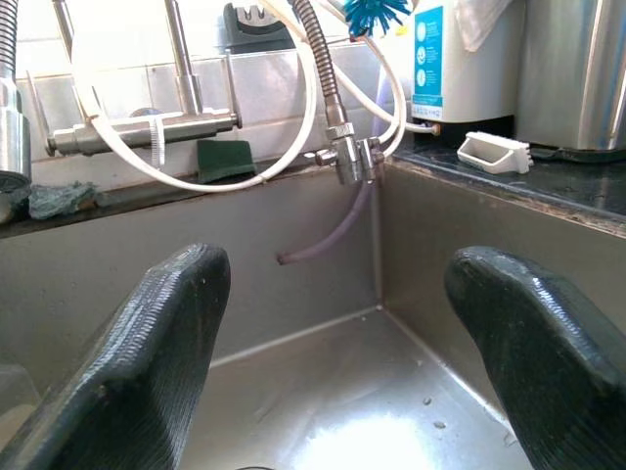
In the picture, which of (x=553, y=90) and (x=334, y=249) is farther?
(x=334, y=249)

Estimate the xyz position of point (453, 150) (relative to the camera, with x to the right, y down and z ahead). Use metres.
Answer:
(0.147, -0.089, 0.420)

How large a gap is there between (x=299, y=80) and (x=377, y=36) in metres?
0.137

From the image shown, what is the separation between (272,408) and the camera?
1.366 feet

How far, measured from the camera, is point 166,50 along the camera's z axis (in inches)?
15.71

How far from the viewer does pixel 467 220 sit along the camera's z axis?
348 mm

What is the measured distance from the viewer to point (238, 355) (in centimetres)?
48.2

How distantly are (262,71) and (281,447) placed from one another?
15.63 inches

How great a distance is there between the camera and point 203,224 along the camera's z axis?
0.415 meters

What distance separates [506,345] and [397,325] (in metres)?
0.442

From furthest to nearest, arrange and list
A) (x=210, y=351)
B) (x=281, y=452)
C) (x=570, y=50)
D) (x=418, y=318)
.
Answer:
(x=418, y=318), (x=281, y=452), (x=570, y=50), (x=210, y=351)

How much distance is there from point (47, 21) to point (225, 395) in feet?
1.331

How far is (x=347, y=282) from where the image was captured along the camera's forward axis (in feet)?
1.679

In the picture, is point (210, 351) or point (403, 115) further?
point (403, 115)

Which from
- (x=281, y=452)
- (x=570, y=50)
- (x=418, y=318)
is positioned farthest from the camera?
(x=418, y=318)

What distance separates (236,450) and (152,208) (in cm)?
25.1

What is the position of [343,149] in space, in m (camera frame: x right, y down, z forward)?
(0.023, -0.070, 0.328)

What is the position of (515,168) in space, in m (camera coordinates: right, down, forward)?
(0.167, -0.054, 0.328)

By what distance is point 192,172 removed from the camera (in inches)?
17.67

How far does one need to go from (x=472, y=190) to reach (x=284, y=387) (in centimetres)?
29.0

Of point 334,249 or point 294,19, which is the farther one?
point 334,249

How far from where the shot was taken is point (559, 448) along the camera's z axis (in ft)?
0.211

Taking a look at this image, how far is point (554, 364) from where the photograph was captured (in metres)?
0.064
